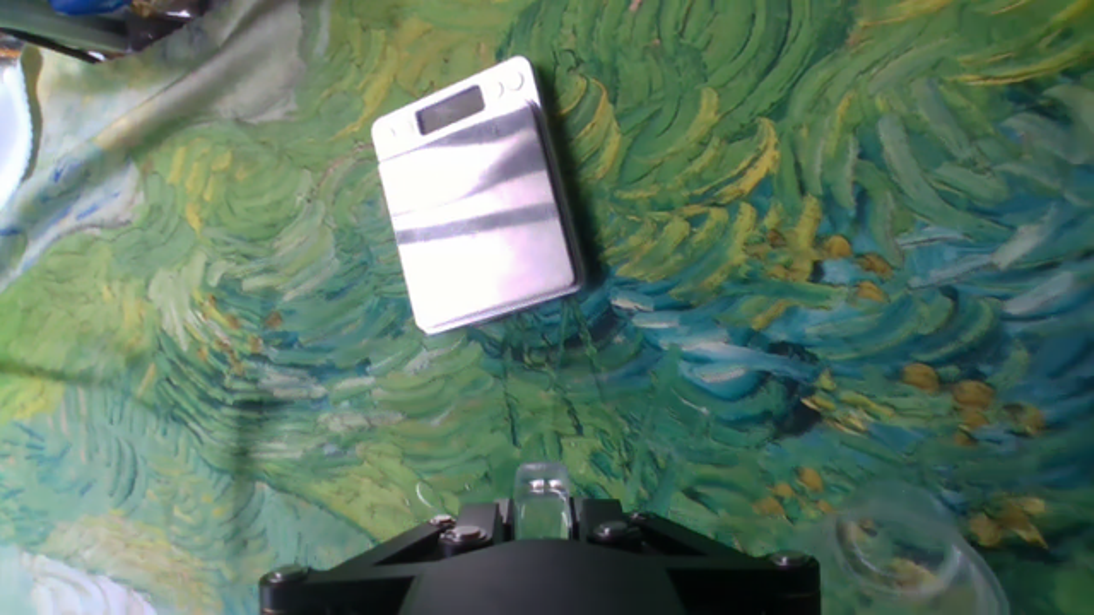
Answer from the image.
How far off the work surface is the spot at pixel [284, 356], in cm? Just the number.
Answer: 0.0
